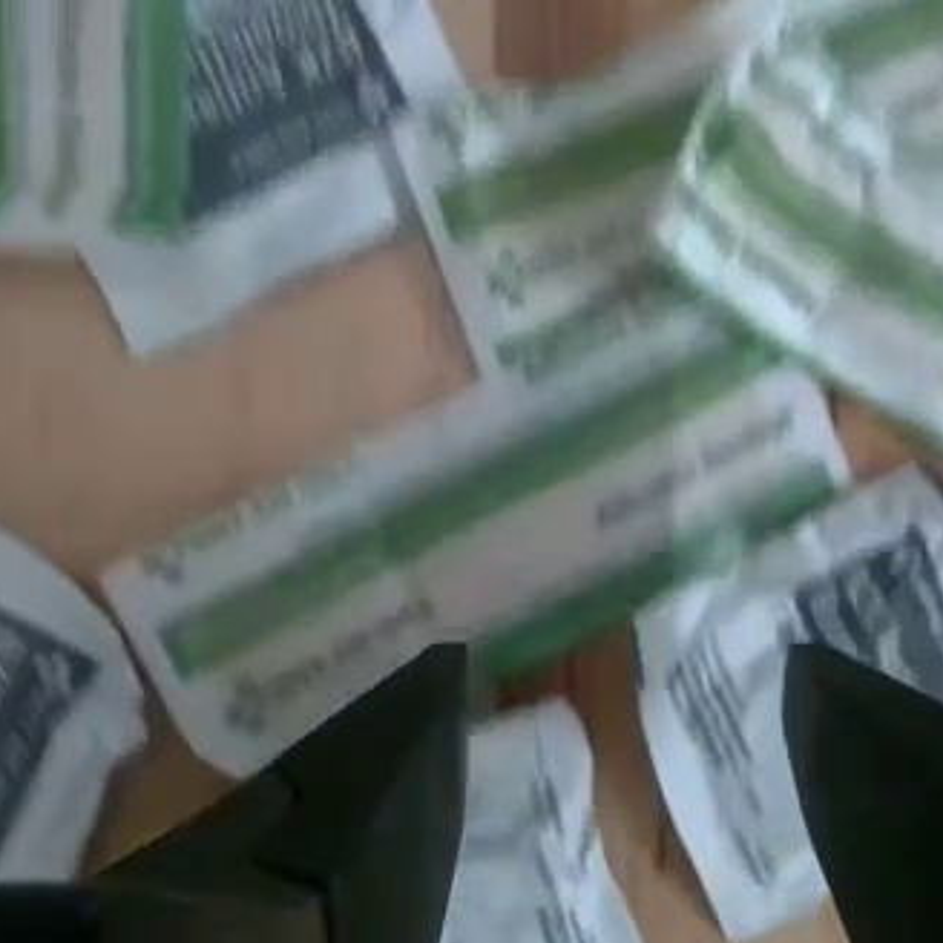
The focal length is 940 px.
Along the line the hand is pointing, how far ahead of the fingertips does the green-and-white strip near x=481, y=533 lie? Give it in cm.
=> ~1.2 cm
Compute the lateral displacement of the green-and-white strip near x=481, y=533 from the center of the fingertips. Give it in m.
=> 0.019 m to the left
